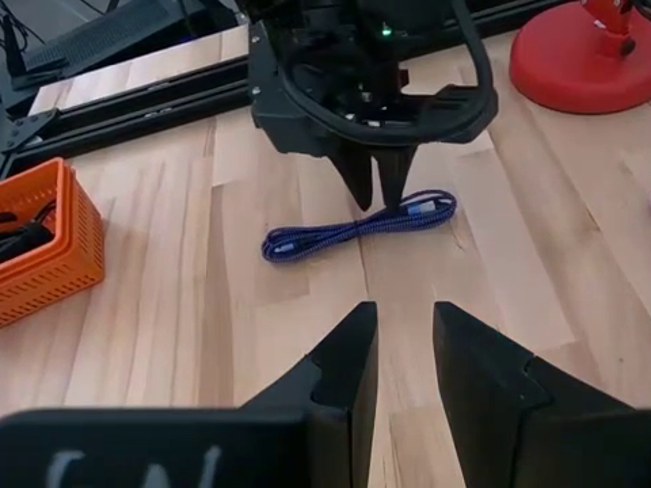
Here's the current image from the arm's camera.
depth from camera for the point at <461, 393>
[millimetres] 80
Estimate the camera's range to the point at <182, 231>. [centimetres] 44.3
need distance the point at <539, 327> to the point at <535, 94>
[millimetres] 235
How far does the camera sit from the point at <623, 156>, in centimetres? 34.6
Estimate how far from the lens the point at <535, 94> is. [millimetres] 401
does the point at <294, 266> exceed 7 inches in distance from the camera Yep.
